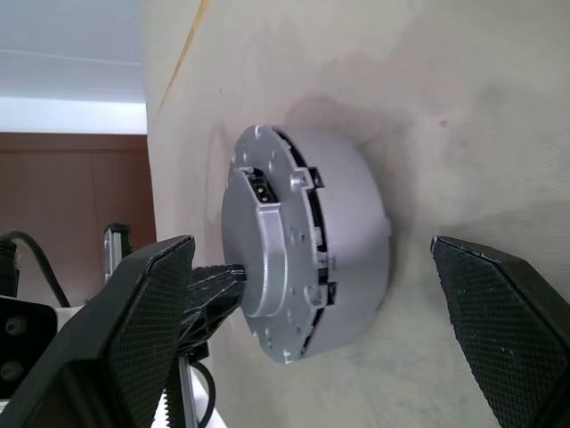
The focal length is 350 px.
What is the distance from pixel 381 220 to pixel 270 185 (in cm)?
3.9

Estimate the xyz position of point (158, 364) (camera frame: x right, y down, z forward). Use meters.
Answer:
(-0.025, 0.031, 0.072)

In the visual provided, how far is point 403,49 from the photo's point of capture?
105 mm

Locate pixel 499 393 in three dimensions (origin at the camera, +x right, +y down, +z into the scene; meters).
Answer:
(0.046, 0.037, 0.072)

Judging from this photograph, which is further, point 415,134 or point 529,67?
point 415,134

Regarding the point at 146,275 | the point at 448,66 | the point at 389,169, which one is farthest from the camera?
the point at 389,169

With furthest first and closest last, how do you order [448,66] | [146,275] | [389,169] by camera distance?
[389,169] → [448,66] → [146,275]

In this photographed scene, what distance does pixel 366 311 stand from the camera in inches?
4.55

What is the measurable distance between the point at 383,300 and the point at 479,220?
0.043m

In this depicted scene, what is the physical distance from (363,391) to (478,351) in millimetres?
70

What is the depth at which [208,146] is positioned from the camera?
0.972 ft

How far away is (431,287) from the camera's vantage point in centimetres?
10.3

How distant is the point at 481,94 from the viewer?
86mm

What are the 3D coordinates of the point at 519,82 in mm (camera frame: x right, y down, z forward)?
(54, -29, 78)

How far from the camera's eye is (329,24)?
0.135 m

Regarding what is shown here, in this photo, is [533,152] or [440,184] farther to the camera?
[440,184]

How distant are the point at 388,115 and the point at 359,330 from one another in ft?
0.244

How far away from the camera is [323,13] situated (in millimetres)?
137

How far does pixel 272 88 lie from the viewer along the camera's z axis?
18.2 cm

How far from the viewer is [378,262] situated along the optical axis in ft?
0.355

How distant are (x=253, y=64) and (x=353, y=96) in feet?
0.301

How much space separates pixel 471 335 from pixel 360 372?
67 millimetres

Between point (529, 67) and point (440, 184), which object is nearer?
point (529, 67)
